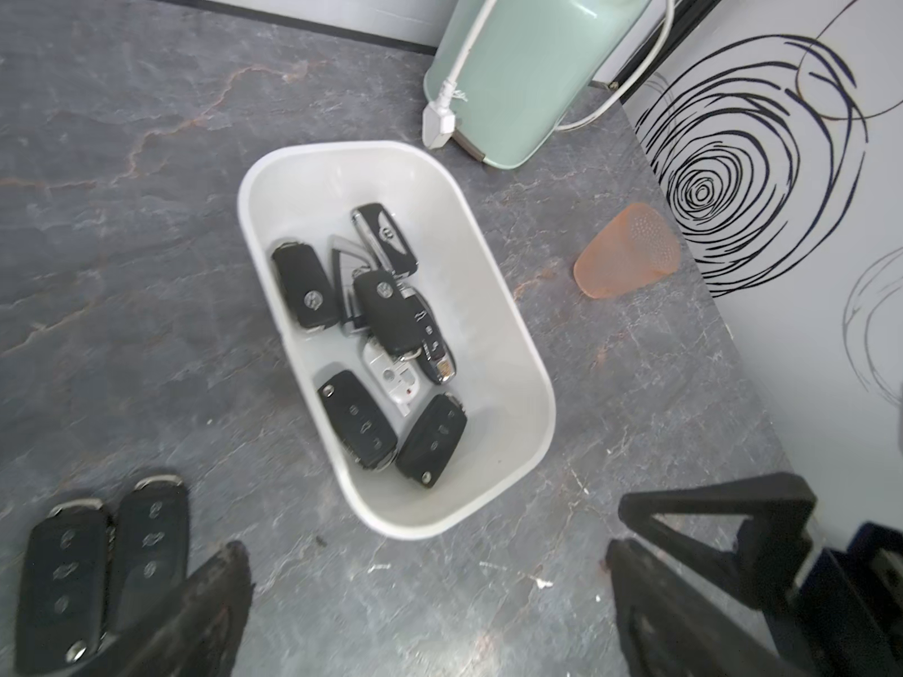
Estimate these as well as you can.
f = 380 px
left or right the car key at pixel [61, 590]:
left
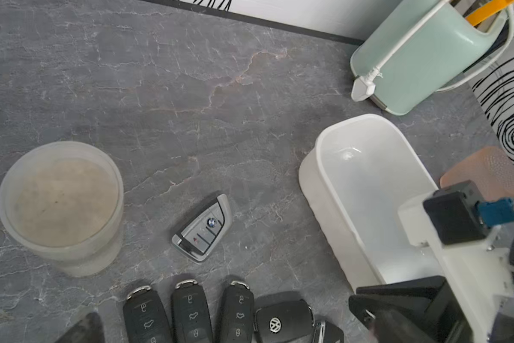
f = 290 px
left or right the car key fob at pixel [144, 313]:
left
